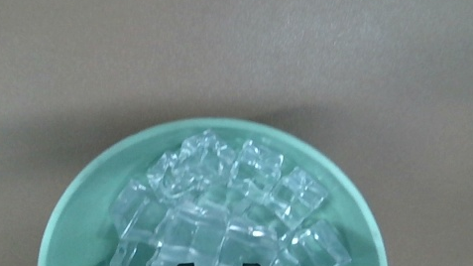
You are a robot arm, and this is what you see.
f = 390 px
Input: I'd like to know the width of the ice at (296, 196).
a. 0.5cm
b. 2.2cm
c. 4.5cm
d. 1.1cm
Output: b
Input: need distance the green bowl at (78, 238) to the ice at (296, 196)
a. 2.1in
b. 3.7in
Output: b
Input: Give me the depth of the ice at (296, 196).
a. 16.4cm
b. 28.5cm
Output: a
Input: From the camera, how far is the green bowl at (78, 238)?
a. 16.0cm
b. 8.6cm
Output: a
